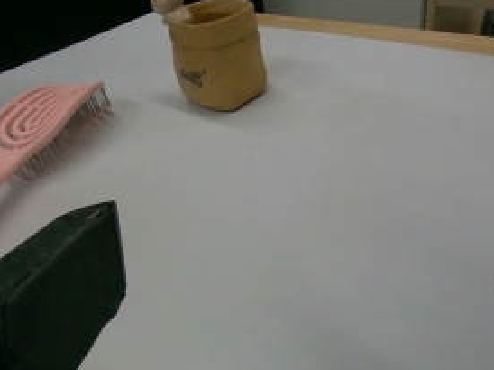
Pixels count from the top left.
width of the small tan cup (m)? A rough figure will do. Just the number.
0.07

